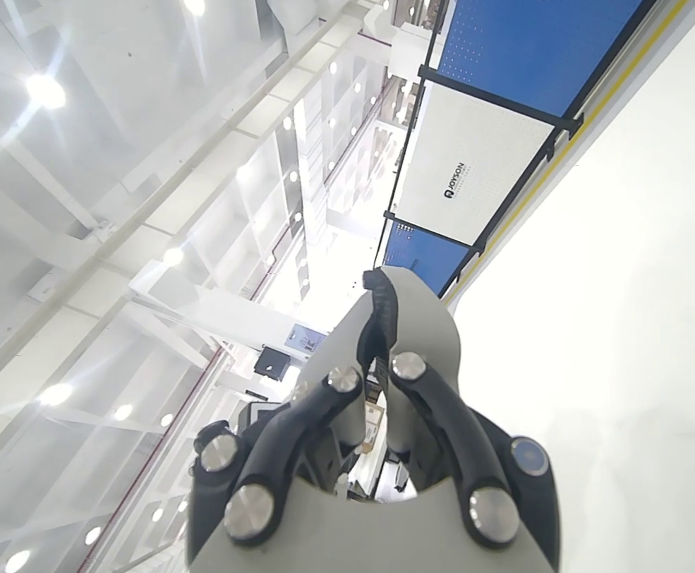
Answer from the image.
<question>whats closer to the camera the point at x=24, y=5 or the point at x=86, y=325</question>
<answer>The point at x=24, y=5.</answer>
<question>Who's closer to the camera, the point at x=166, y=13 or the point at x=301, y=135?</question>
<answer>The point at x=166, y=13.</answer>
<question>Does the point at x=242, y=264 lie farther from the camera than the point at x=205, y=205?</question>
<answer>Yes.</answer>
